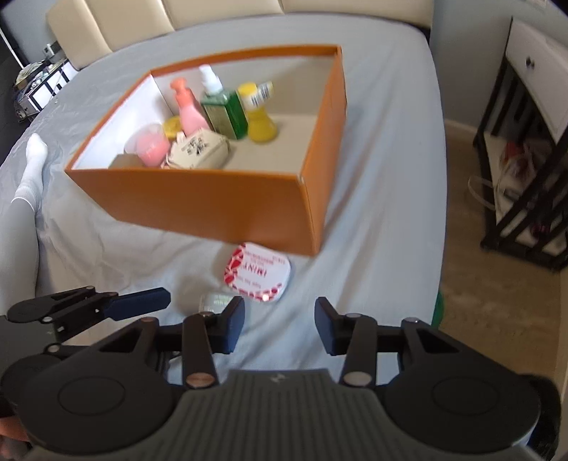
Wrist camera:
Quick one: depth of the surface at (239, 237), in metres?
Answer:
0.262 m
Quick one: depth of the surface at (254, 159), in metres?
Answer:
0.338 m
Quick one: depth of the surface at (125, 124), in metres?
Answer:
0.328 m
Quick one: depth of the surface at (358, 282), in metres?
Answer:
0.235 m
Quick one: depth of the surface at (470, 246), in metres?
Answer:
0.715 m
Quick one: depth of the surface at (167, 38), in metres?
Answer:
0.781 m
